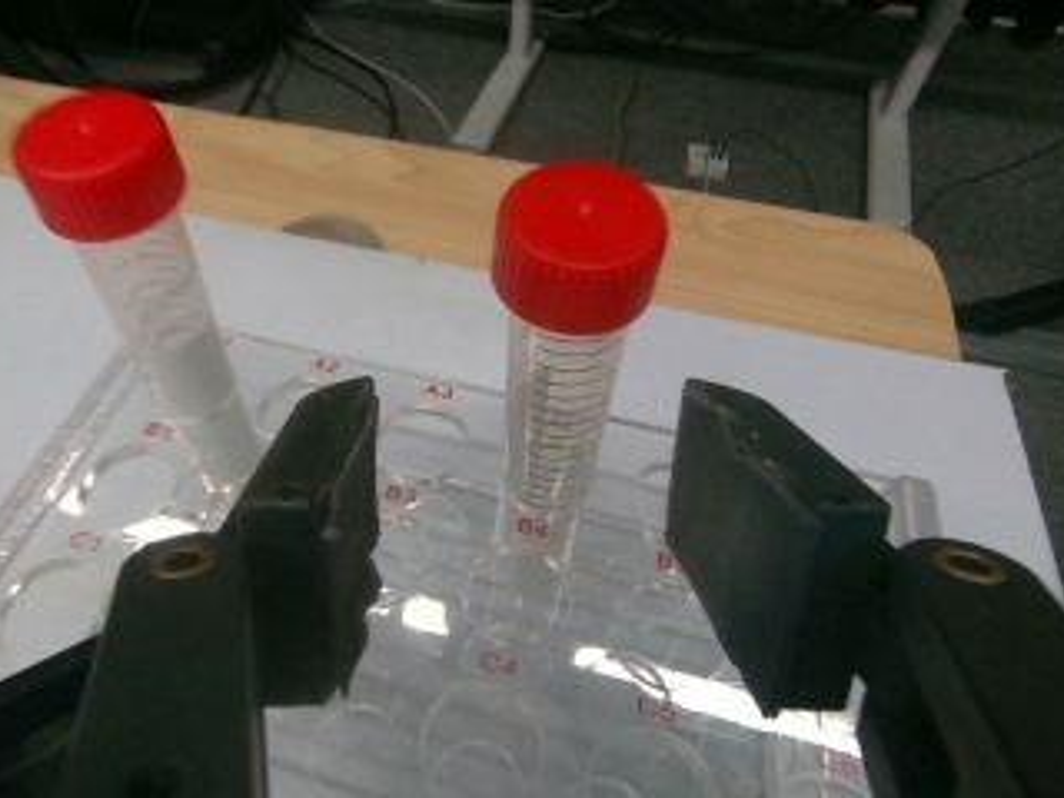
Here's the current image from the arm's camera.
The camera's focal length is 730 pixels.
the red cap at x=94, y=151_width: 1.9 centimeters
